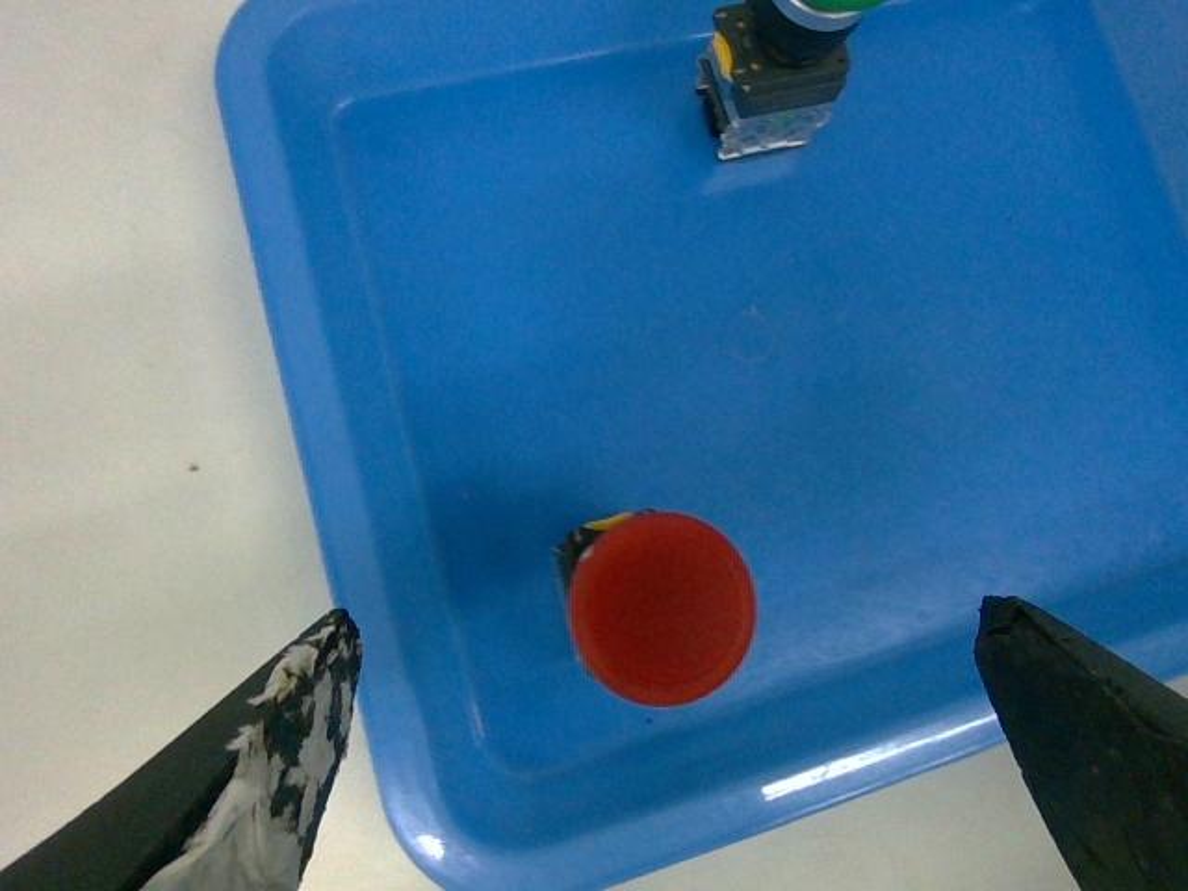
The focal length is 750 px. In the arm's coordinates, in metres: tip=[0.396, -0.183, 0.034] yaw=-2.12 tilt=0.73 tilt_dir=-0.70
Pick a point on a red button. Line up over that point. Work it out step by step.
Red button: at (659, 606)
Spot straight below the gripper: (624, 629)
Gap right in the image ≈ 0.007 m
Gap up in the image ≈ 0.004 m
Image right, in the arm's axes = (cos(yaw), sin(yaw)) = (cos(-2.12), sin(-2.12)) = (-0.522, -0.853)
Image up, in the arm's axes = (-sin(yaw), cos(yaw)) = (0.853, -0.522)
Move = gap right · image right + gap up · image up = 0.007 · (-0.522, -0.853) + 0.004 · (0.853, -0.522) = (0.000, -0.008) m
Target = tip + move = (0.396, -0.183) + (0.000, -0.008) = (0.396, -0.191) m
Length of the move = √(0.000² + (-0.008)²) = 0.008 m
Lined up to begin with (within 0.02 m)? 0.008 < 0.02, so yes
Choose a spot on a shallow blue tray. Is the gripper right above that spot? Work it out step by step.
Shallow blue tray: at (353, 559)
Spot straight below the gripper: (624, 629)
Gap right in the image ≈ -0.061 m
Gap up in the image ≈ 0.018 m
Image right, in the arm's axes = (cos(yaw), sin(yaw)) = (cos(-2.12), sin(-2.12)) = (-0.522, -0.853)
Image up, in the arm's axes = (-sin(yaw), cos(yaw)) = (0.853, -0.522)
Move = gap right · image right + gap up · image up = -0.061 · (-0.522, -0.853) + 0.018 · (0.853, -0.522) = (0.047, 0.043) m
Target = tip + move = (0.396, -0.183) + (0.047, 0.043) = (0.443, -0.140) m
Length of the move = √(0.047² + 0.043²) = 0.064 m
Lined up (within 0.02 m)? 0.064 ≥ 0.02, so no
